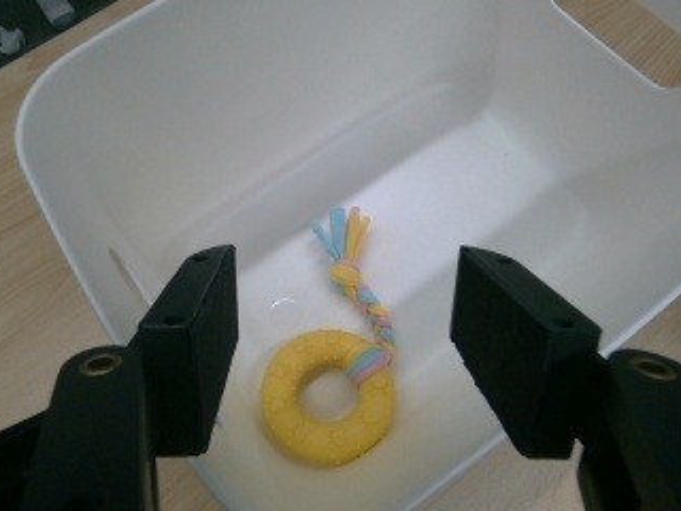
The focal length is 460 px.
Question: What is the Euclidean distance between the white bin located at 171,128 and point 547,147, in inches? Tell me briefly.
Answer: They're about 9.3 in apart.

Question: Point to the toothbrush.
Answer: I can't answer that: there isn't a toothbrush in the photo.

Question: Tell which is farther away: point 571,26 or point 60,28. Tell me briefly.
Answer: Point 60,28 is deeper.

